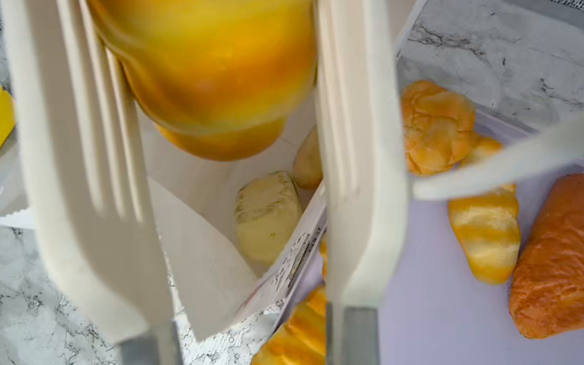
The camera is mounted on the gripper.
Question: What's the 3D distance the spot at (x=534, y=106) to the spot at (x=439, y=160) (cm)? Format: JSON
Answer: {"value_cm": 13.6}

Question: Range to the spot at (x=224, y=63) (cm)? Format: JSON
Answer: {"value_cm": 7.2}

Question: Estimate depth: the spot at (x=530, y=101). Measure in cm. Format: JSON
Answer: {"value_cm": 39.2}

Question: From the camera, how far is the spot at (x=439, y=160) (cm)? Format: JSON
Answer: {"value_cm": 34.3}

Question: The spot at (x=465, y=290) is how far from the camera (cm)? Format: JSON
Answer: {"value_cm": 35.1}

